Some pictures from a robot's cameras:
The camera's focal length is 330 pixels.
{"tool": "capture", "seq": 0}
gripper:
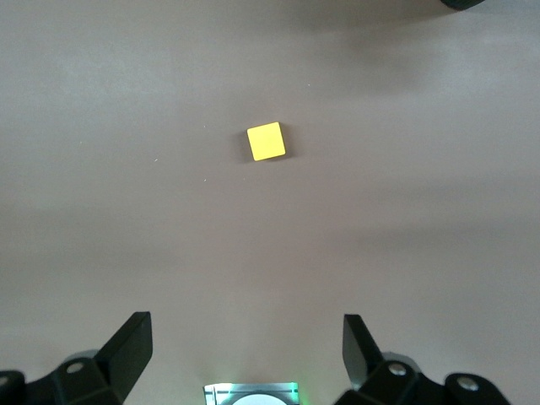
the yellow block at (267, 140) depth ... 50 centimetres
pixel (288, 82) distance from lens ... 52 centimetres
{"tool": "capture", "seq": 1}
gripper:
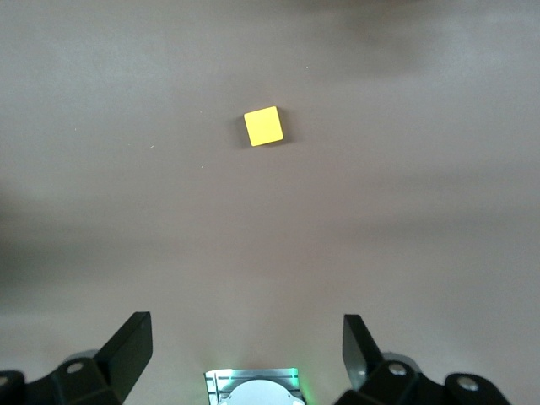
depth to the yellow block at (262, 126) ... 49 centimetres
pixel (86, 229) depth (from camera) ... 60 centimetres
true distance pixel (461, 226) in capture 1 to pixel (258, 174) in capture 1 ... 37 centimetres
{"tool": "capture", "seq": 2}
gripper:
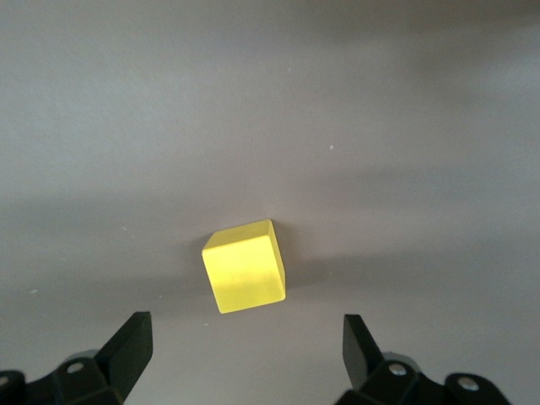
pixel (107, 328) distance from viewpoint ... 29 centimetres
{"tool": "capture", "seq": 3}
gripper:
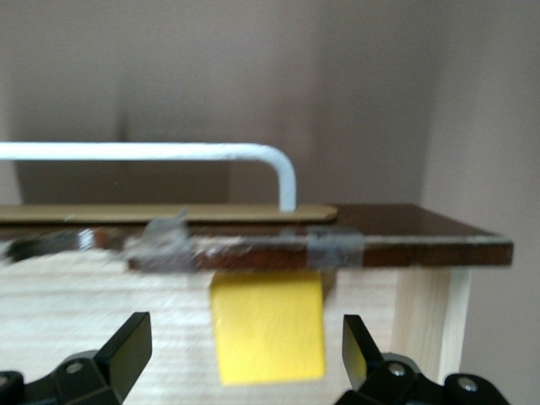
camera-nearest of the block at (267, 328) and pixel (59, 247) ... Pixel (59, 247)
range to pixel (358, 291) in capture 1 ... 62 centimetres
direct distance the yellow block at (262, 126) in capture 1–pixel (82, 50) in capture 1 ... 31 centimetres
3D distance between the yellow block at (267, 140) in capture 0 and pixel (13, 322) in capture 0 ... 63 centimetres
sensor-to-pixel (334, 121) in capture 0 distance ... 54 centimetres
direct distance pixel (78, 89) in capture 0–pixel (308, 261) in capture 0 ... 49 centimetres
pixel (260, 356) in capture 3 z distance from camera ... 15 centimetres
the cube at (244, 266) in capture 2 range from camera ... 22 centimetres
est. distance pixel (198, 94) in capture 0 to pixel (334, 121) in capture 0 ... 23 centimetres
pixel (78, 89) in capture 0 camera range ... 53 centimetres
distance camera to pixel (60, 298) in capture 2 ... 28 centimetres
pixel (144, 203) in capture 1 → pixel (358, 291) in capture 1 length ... 43 centimetres
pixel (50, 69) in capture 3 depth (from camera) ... 26 centimetres
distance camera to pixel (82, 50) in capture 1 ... 51 centimetres
